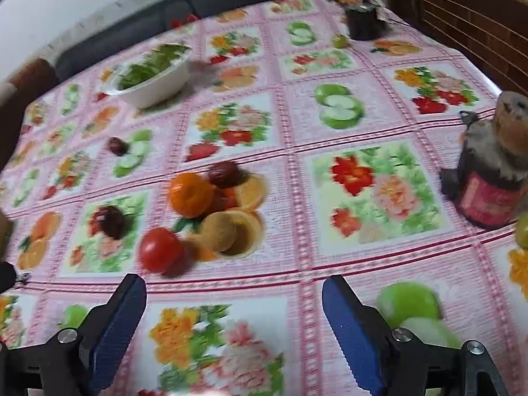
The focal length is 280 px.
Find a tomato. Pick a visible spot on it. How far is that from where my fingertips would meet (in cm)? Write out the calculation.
Where the fingertips would meet: pixel (235, 281), depth ~ 12.9 cm
Tomato: pixel (159, 248), depth ~ 19.2 cm
Forward = object depth - fingertip depth = 19.2 - 12.9 = 6.3 cm
Right of the fingertips ~ -5.2 cm
Down from the fingertips ~ -0.5 cm
Straight-line distance = sqrt(forward**2 + right**2 + down**2) = sqrt(6.3**2 + (-5.2)**2 + (-0.5)**2) = 8.2 cm
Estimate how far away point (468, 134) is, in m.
0.13
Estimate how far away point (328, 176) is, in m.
0.22
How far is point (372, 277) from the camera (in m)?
0.15
